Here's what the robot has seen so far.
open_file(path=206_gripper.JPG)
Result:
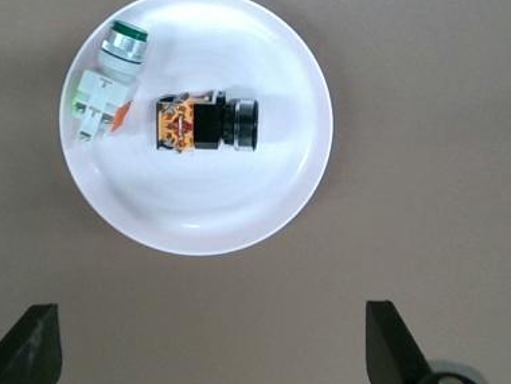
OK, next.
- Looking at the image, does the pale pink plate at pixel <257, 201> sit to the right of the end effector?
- yep
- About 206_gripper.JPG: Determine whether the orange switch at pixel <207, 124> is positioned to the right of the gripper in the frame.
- nope
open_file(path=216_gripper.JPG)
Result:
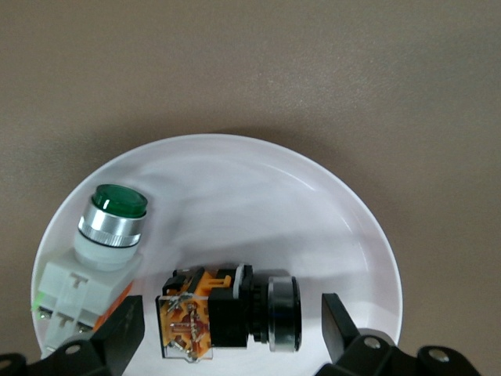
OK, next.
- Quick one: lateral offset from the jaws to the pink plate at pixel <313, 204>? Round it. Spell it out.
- right four centimetres
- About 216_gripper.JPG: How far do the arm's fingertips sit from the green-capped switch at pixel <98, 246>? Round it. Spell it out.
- seven centimetres
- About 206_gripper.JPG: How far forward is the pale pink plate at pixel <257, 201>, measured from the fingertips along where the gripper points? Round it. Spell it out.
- twenty-one centimetres
